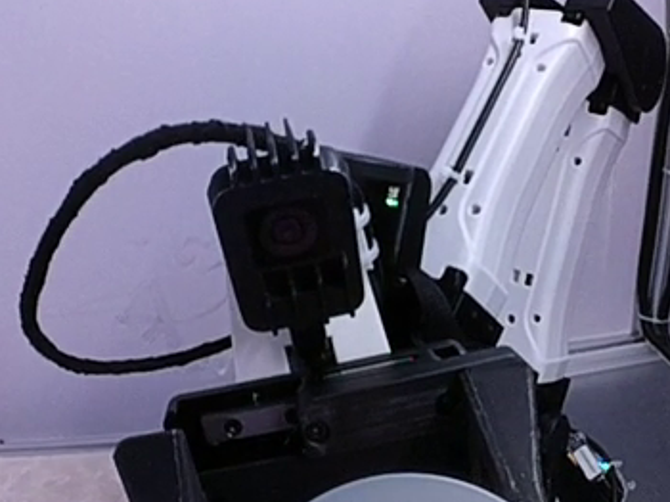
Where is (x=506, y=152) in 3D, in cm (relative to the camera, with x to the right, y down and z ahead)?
(9.2, -5.3, 35.4)

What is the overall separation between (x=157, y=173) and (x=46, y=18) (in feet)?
0.579

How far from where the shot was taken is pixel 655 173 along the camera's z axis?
2.132 feet

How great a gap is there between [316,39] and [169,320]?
12.31 inches

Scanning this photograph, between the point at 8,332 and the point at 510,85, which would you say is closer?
the point at 510,85

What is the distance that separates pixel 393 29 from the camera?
1.881 ft

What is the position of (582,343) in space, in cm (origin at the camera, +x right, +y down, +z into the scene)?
(28.0, 10.6, 72.8)

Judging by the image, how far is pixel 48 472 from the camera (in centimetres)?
60.3

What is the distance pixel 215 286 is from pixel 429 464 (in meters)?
0.482

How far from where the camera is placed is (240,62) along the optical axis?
57.3cm

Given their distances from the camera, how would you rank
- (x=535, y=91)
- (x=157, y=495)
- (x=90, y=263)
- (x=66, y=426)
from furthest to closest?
1. (x=66, y=426)
2. (x=90, y=263)
3. (x=535, y=91)
4. (x=157, y=495)

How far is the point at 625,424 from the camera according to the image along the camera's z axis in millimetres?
597

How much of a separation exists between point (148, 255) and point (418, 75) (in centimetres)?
30.6

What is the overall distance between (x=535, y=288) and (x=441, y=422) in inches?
9.41

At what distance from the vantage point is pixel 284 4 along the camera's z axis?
0.557 m

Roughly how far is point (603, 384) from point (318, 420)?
55.3 centimetres

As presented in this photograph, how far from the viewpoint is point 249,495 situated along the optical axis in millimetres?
198

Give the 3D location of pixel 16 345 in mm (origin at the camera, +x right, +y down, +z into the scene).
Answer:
(-343, 100, 668)

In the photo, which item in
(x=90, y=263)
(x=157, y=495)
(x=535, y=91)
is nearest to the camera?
(x=157, y=495)

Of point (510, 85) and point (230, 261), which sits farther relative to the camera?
point (510, 85)

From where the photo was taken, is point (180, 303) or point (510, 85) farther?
point (180, 303)

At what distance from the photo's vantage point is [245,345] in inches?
8.72

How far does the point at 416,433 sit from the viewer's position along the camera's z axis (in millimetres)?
202
